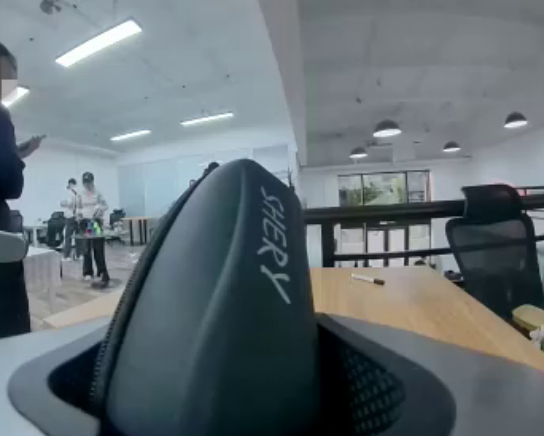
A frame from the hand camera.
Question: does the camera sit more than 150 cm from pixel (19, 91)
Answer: Yep.

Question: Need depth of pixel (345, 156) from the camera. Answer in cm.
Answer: About 643.0 cm.

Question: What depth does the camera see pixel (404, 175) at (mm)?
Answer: About 6478 mm.

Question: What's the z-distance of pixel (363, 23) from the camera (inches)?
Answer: About 114.3 in.

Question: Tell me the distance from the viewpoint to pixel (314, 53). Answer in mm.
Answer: About 3600 mm.

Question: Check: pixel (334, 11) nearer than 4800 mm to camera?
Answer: Yep.

